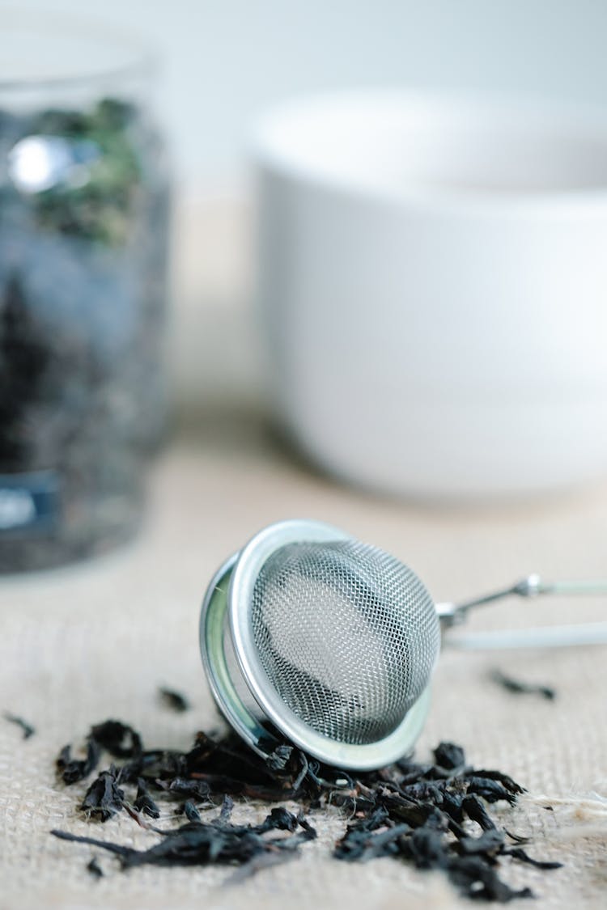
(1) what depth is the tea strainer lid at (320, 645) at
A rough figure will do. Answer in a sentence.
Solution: The estimated depth of the tea strainer lid at (320, 645) from the camera is 351 mm.
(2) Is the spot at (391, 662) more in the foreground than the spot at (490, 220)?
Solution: Yes.
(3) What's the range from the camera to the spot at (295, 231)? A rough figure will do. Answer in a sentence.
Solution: The spot at (295, 231) has a depth from the camera of 463 mm.
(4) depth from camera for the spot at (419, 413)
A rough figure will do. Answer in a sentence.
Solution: From the viewpoint of this photo, the spot at (419, 413) is 460 mm away.
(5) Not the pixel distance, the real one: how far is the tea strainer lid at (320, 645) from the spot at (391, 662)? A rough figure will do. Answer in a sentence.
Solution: The real-world distance between the tea strainer lid at (320, 645) and the spot at (391, 662) is approximately 14 mm.
